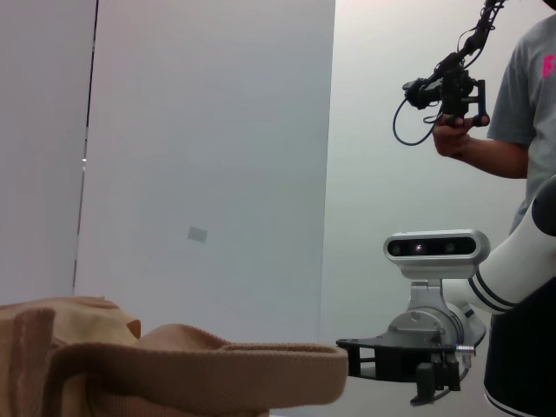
What's the depth of the surface at column 339, row 203 in this frame? approx. 195.9 cm
Length of the straight line joining the surface at column 422, row 69 and the surface at column 210, row 241? approx. 137.9 cm
How much is the distance from the surface at column 47, row 14 to the surface at column 339, row 203? approx. 130.3 cm
